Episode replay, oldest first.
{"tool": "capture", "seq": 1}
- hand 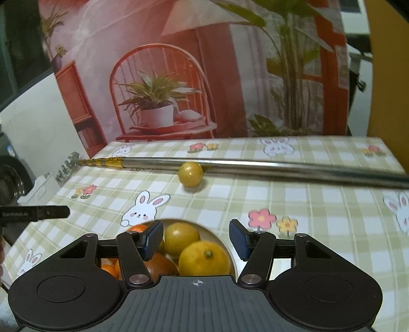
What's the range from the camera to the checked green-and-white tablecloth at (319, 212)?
24.6 centimetres
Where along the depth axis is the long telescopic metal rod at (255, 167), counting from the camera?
33.4 centimetres
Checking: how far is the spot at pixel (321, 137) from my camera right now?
41.1 centimetres
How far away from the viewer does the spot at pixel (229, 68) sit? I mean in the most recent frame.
54.8 centimetres
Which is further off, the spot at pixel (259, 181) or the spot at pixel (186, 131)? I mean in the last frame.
the spot at pixel (186, 131)
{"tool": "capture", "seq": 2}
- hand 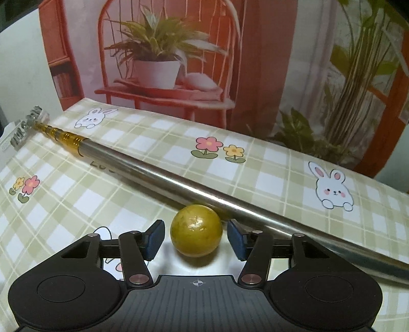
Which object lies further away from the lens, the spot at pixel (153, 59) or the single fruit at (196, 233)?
the spot at pixel (153, 59)
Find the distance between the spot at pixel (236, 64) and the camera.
38.7 centimetres
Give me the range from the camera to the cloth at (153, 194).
22.6 centimetres
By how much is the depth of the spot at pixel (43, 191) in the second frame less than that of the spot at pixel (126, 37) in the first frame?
30.9 centimetres
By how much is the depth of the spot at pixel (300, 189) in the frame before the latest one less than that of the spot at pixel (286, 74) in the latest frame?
6.5 centimetres
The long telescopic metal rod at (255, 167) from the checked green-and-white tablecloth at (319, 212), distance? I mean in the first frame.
14.0 centimetres
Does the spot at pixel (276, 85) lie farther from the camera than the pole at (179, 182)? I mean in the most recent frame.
yes
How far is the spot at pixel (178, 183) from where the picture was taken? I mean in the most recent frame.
20.4 centimetres
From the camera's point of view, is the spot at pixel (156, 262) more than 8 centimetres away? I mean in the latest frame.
yes
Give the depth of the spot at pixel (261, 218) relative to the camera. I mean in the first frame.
27.2 centimetres
